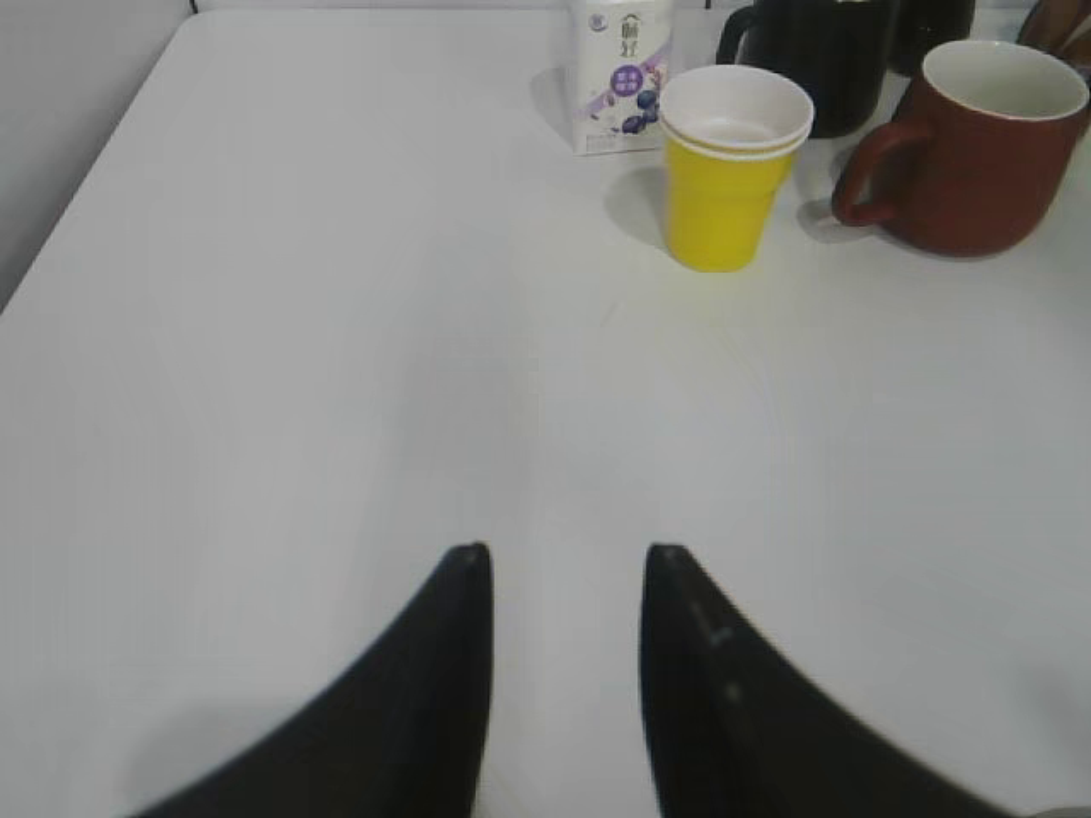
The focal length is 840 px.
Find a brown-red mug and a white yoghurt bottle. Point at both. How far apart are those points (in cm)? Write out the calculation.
Brown-red mug: pixel (972, 145), depth ≈ 40.0 cm
White yoghurt bottle: pixel (617, 77), depth ≈ 47.8 cm
Difference across the image ≈ 17.2 cm
Depth difference = 47.8 - 40.0 = 7.8 cm
Straight-line distance = √(difference across the image² + depth difference²) = √(17.2² + 7.8²) = 18.9 cm
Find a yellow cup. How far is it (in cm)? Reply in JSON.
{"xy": [733, 169], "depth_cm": 39.2}
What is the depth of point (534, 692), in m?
0.290
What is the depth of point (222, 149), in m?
0.517
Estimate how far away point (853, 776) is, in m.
0.066
